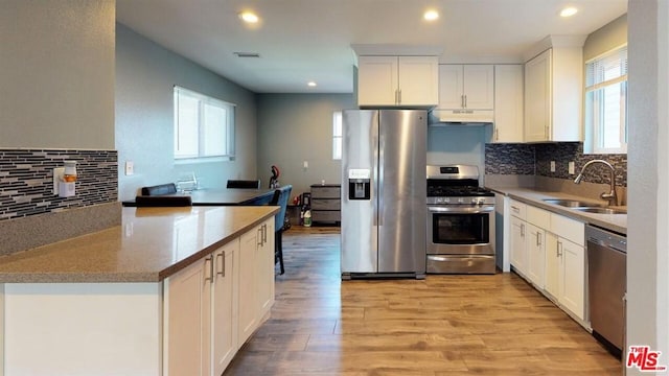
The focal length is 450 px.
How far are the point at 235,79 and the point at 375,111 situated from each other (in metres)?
3.07

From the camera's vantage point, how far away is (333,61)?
5273 mm

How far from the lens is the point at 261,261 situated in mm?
2738

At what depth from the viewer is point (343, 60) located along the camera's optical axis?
5215mm

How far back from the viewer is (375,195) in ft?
14.6

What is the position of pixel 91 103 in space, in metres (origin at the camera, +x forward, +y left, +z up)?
(2.06, 1.12, 0.39)

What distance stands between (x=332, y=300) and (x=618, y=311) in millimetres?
2058

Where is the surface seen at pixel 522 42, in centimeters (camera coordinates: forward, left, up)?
(434, -181, 141)

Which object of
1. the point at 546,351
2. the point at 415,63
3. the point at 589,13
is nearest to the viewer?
the point at 546,351

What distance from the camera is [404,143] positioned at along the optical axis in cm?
441

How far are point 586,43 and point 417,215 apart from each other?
2221 millimetres

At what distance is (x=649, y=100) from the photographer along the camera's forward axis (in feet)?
3.16

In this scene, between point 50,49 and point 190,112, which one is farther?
point 190,112

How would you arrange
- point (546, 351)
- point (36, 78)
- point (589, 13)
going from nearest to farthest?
point (36, 78)
point (546, 351)
point (589, 13)

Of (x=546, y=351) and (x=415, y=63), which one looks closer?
(x=546, y=351)

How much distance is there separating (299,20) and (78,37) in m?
2.05

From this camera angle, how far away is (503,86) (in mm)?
4953

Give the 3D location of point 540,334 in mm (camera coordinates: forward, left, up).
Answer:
(3025, -1389, -988)

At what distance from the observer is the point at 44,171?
1789 millimetres

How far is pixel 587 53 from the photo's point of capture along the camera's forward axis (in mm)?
4121

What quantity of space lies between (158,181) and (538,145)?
165 inches

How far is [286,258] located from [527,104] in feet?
10.5
